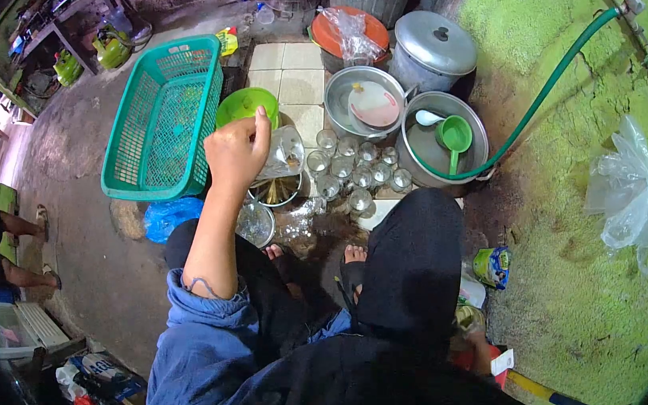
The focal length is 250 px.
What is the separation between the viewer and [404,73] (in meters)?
0.796

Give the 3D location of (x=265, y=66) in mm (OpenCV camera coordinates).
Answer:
(-275, -618, 986)

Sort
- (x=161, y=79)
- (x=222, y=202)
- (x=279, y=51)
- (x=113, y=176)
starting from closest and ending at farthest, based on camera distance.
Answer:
(x=222, y=202), (x=113, y=176), (x=161, y=79), (x=279, y=51)

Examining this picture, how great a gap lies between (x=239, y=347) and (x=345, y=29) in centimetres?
99.2

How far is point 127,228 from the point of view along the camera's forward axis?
0.784 m

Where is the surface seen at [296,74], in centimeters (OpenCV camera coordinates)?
(-12.7, -57.9, 100.3)

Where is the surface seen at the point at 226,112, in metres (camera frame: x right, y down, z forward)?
(-0.356, -0.321, 0.799)

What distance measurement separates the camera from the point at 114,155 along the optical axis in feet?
2.095

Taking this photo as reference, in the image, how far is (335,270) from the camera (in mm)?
796

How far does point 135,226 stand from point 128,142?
0.343 m

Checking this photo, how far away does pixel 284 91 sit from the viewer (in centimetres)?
97.8

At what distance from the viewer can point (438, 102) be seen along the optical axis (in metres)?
0.790

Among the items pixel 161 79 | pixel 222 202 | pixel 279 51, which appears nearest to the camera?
pixel 222 202

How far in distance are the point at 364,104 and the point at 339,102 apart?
95 mm

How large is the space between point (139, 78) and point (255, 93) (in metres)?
0.527

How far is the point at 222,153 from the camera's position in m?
0.289

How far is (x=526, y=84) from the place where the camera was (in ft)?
1.588

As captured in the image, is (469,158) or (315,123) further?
(315,123)

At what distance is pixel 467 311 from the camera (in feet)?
2.337

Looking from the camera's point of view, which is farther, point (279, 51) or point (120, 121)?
point (279, 51)

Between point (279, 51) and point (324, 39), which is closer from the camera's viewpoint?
point (324, 39)

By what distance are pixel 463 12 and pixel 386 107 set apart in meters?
0.613

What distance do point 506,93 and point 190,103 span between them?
3.932 feet
